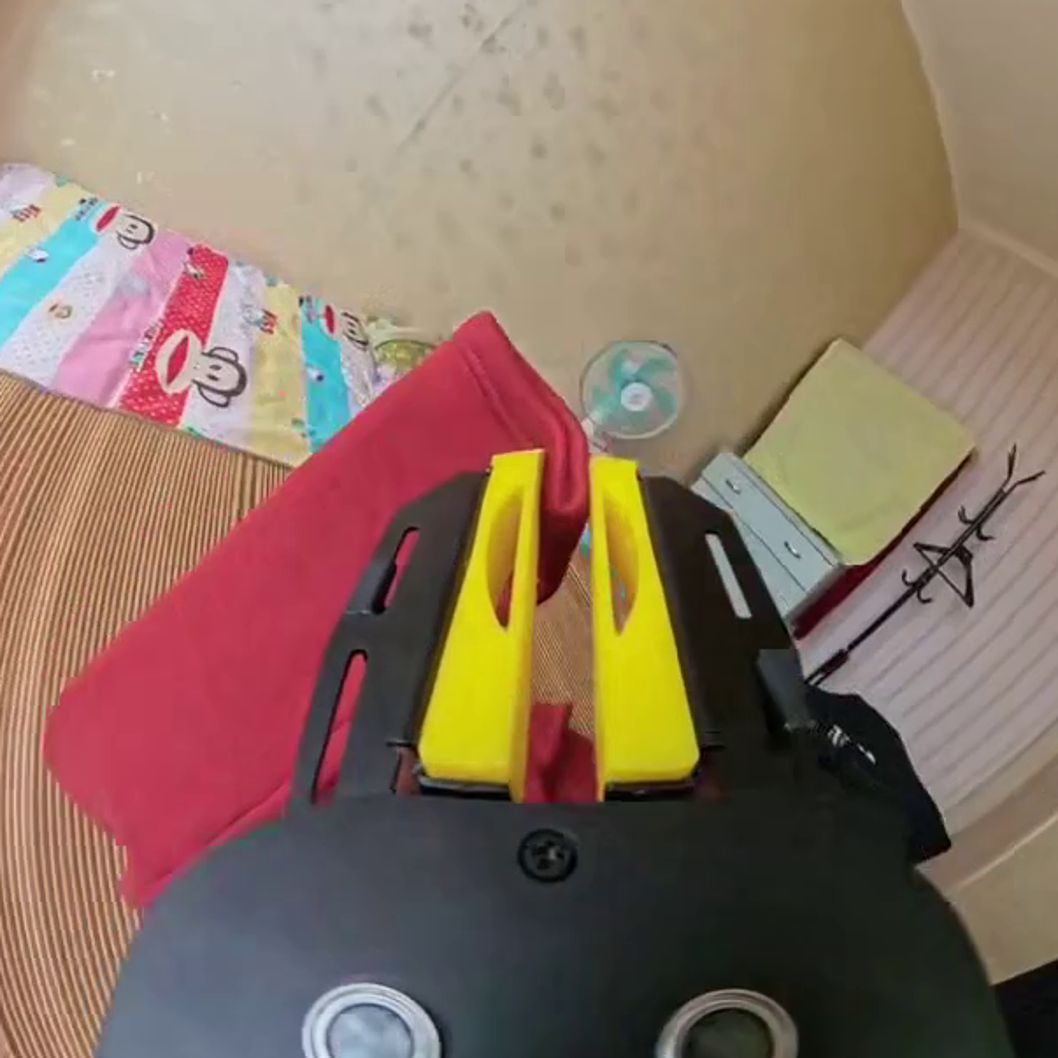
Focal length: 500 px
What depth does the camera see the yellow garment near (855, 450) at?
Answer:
The camera is 254.4 cm from the yellow garment near (855, 450).
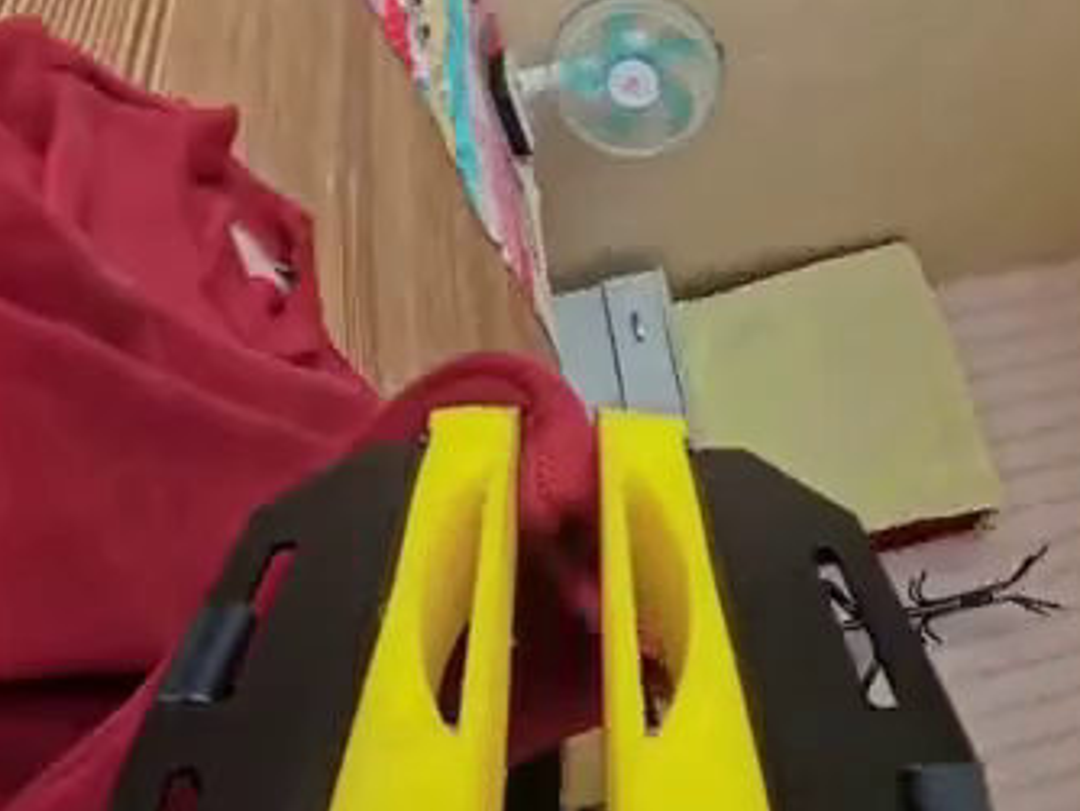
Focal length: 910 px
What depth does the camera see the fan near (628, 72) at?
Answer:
The camera is 207.1 cm from the fan near (628, 72).
